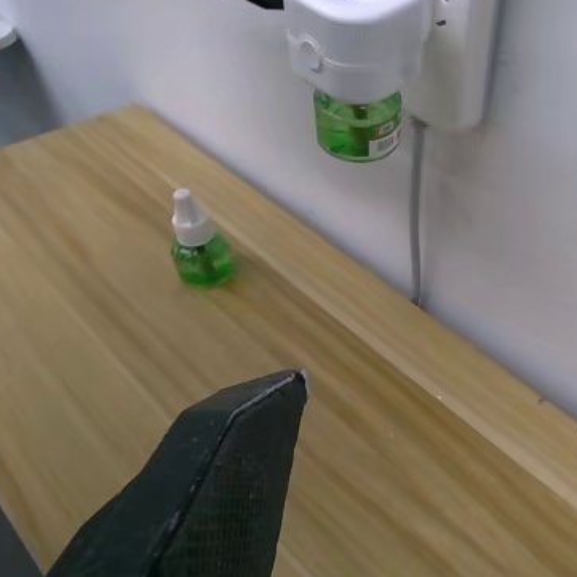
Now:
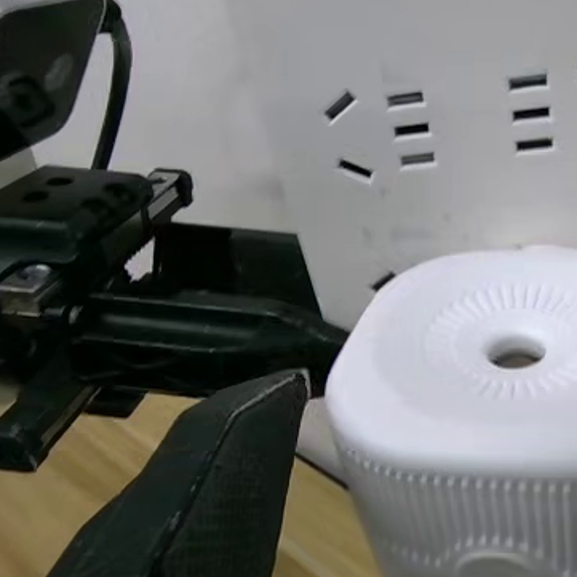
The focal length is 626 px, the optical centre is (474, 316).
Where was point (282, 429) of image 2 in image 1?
on the gripper
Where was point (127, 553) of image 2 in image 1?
on the gripper
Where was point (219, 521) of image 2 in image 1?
on the gripper
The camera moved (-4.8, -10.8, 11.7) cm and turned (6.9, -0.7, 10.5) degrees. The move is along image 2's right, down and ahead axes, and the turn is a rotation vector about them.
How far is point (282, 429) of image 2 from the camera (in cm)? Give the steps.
Match in image 1: it moves with the camera, so can't triangulate
Depth by eye ≈ 8.7 cm
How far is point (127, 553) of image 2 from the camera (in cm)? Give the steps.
Match in image 1: it moves with the camera, so can't triangulate
Depth by eye ≈ 5.9 cm
